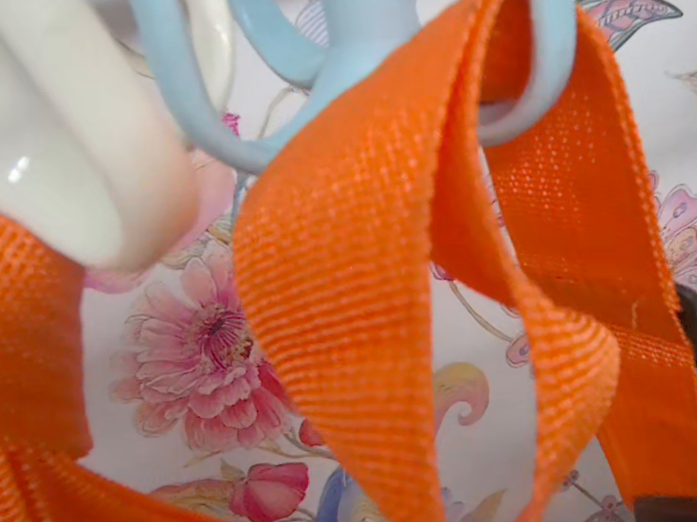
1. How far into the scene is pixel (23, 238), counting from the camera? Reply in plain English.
I'd estimate 108 mm.
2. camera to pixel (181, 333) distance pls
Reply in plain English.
It's 331 mm away.
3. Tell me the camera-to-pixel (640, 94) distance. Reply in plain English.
331 mm or so.
